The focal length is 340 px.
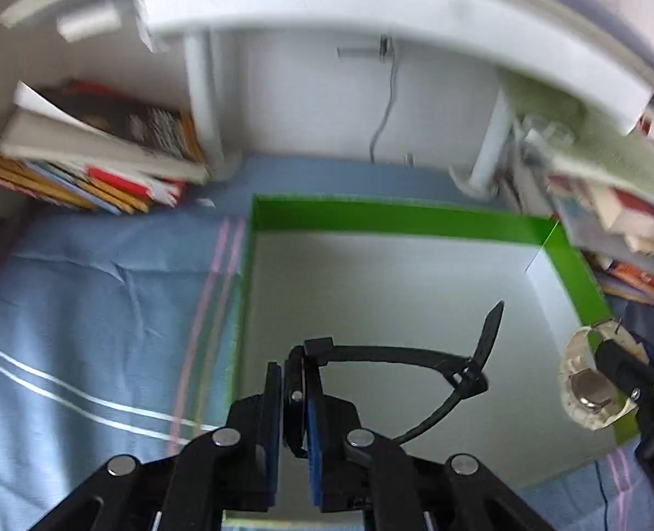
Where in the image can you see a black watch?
(400, 358)

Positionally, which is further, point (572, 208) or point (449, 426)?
point (572, 208)

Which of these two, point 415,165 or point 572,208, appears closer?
point 572,208

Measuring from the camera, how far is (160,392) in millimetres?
198

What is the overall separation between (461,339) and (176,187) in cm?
30.0

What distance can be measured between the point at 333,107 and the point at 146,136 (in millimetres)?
232

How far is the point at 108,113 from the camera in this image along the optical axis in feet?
0.95

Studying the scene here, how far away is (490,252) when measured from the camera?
28.5 cm

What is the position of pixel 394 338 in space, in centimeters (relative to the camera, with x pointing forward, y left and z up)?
(24.8, -5.2, -5.4)

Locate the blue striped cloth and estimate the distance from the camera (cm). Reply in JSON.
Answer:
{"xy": [70, 322], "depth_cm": 22.2}

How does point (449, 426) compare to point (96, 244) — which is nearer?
point (449, 426)

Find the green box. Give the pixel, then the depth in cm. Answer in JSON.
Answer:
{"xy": [400, 223], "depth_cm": 25.9}

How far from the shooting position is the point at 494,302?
28.0cm

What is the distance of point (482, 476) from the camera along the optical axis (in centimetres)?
6.1

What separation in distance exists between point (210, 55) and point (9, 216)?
1.088ft

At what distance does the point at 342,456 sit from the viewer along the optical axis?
0.247 ft

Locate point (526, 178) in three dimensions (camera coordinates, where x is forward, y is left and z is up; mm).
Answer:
(334, -232, 103)

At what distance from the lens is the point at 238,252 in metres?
0.29

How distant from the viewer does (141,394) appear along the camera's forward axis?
195 millimetres

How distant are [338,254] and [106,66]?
390 mm
